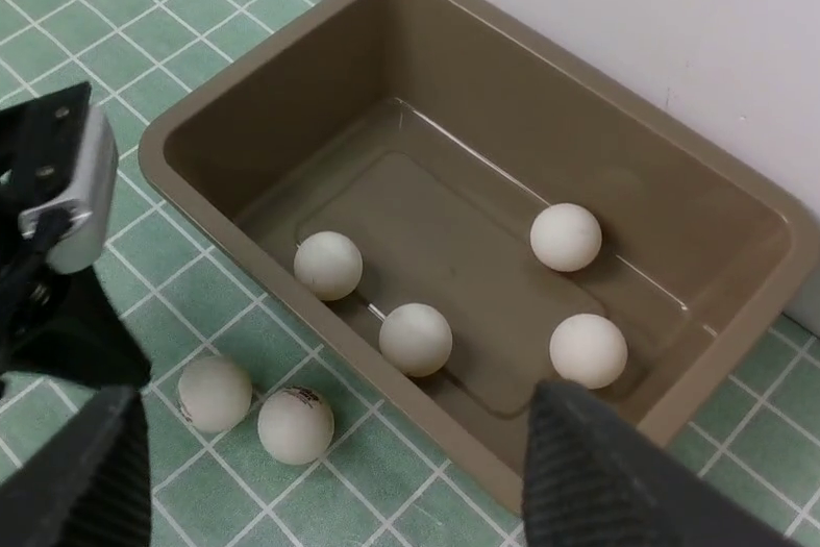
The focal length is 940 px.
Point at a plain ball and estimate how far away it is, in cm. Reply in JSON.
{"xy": [564, 231], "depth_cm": 54.5}
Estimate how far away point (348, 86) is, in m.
0.608
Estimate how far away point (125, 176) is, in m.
0.615
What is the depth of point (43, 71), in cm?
66.8
